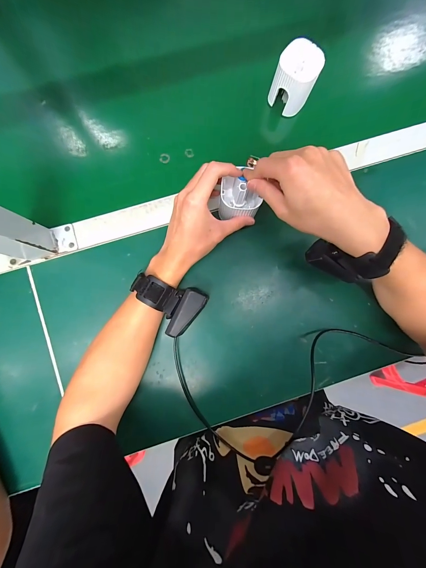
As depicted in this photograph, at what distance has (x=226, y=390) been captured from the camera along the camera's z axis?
1.142 feet

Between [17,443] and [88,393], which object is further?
[17,443]

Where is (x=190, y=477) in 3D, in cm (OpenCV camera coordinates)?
(-2.5, 21.6, 26.7)

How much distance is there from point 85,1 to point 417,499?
0.874m

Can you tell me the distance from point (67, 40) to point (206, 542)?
821mm

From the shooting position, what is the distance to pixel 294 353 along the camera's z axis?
0.354 meters

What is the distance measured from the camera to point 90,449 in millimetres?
240

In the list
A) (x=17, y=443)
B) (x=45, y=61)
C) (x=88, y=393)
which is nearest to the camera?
(x=88, y=393)

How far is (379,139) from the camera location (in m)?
0.382

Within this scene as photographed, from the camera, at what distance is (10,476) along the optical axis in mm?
321

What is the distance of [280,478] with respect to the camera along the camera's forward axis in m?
0.219

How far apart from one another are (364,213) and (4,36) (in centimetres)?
65.3

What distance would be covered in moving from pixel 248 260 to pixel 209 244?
7.7cm

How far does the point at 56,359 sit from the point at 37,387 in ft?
0.157

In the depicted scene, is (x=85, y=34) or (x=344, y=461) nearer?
(x=344, y=461)

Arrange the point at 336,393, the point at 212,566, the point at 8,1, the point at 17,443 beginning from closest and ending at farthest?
the point at 212,566
the point at 17,443
the point at 8,1
the point at 336,393

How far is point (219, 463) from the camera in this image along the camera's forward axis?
0.995ft

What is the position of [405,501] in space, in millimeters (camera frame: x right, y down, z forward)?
(149, 168, 185)

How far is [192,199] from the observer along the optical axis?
0.892 ft

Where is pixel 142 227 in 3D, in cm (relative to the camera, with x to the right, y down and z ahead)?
(-10.4, -8.4, 35.5)

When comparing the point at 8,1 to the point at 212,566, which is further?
the point at 8,1

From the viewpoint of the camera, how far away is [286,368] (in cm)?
35.0

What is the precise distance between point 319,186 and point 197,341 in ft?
0.829
